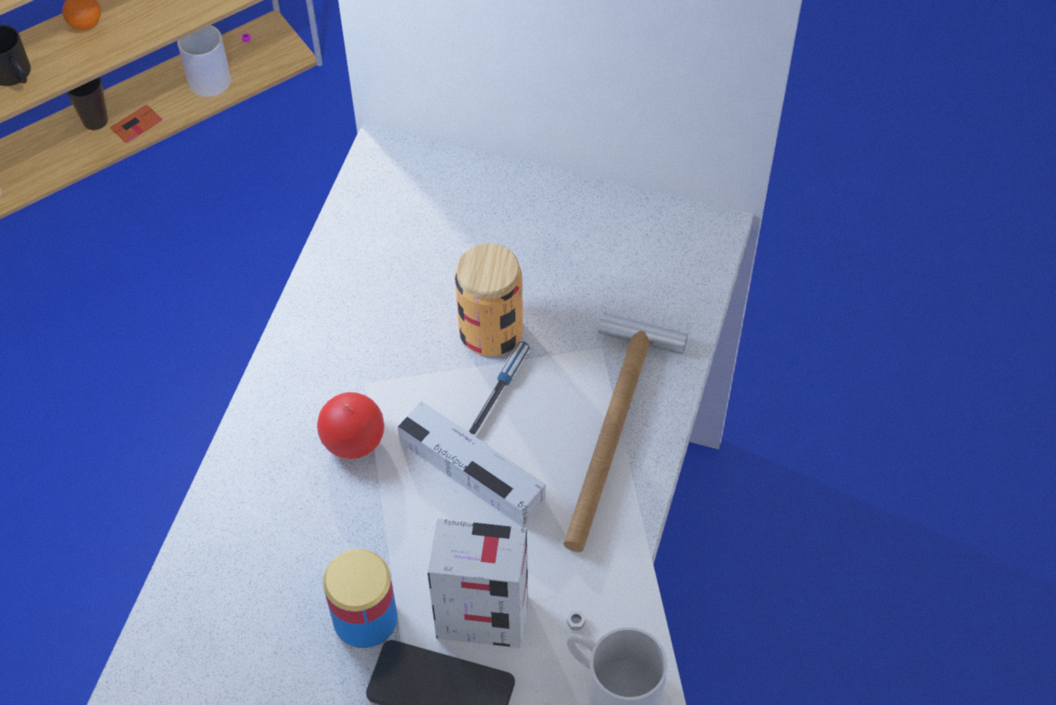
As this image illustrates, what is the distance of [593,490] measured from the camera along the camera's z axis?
6.338 feet

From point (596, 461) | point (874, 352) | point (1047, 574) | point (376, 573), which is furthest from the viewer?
point (874, 352)

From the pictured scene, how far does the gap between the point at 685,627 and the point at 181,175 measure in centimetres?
127.0

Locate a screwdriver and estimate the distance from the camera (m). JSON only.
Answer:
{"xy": [503, 380], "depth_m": 2.029}

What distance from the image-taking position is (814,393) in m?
2.771

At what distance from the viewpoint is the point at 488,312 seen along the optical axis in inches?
77.91

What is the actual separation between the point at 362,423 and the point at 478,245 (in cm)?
25.9

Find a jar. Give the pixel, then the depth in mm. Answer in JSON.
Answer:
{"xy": [489, 299], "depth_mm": 1962}

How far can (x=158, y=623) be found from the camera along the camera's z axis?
1.871 metres

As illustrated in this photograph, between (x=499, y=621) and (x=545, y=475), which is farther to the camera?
(x=545, y=475)

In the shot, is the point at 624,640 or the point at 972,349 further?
the point at 972,349

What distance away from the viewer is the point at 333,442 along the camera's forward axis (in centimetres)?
193.7

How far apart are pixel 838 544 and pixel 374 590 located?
1.075 m

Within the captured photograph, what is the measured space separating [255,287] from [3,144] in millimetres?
597

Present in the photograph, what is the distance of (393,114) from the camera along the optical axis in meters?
2.245

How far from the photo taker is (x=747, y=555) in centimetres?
260.7

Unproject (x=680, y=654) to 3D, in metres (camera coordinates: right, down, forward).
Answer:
(0.234, 0.464, 2.515)

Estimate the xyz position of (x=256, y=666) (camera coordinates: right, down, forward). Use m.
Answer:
(-0.305, 0.353, 1.841)

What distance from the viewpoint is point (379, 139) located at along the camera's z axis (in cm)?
226.3
